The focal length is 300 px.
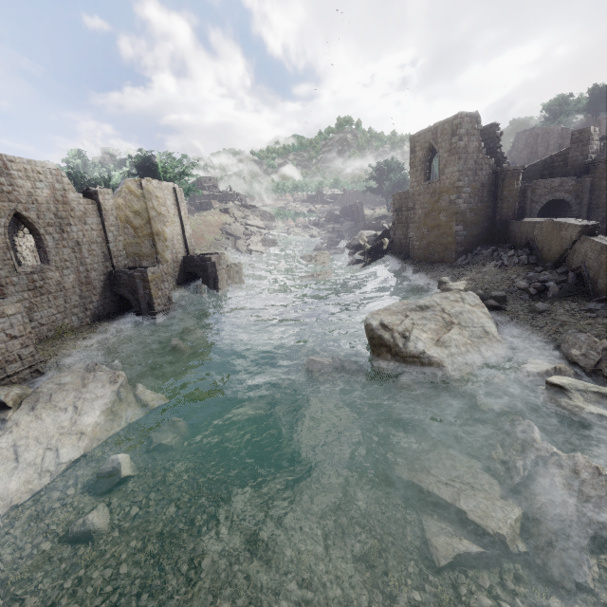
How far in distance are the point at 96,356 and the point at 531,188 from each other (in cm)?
3275

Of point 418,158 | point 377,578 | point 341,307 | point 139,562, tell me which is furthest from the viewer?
point 418,158

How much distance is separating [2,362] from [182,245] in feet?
64.3

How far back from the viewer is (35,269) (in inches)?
660

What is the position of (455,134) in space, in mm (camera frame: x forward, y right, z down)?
(23219, 11646, -12952)

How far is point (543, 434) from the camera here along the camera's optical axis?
31.1ft

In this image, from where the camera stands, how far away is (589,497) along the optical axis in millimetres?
6738

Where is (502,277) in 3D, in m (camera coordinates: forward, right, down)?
(19.41, 12.71, -1.67)

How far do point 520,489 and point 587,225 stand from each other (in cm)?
1428

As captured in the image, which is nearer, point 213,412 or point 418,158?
point 213,412

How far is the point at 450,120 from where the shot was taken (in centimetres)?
2344

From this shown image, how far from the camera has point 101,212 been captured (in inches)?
820

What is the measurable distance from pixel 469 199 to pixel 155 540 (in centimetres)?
2800

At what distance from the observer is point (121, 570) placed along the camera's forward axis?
7191mm

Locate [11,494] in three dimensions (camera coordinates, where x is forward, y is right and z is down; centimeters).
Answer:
(850, -817, 535)

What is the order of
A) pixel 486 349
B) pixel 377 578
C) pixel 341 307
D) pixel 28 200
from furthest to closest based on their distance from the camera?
pixel 341 307 > pixel 28 200 > pixel 486 349 > pixel 377 578

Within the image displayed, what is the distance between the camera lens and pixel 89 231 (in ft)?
66.1

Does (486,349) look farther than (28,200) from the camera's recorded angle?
No

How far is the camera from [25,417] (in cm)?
1094

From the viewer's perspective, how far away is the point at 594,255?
1463cm

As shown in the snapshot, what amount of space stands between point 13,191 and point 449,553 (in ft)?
77.5

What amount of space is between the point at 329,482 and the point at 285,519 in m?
1.71

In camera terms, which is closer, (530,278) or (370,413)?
(370,413)
